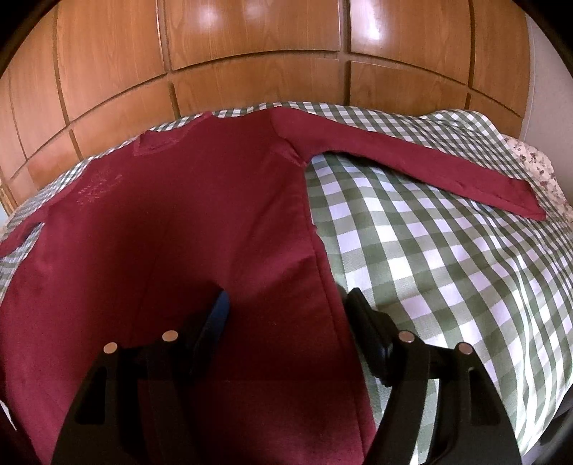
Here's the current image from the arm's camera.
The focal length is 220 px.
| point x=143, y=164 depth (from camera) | 10 inches |
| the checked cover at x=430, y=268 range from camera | 5 inches |
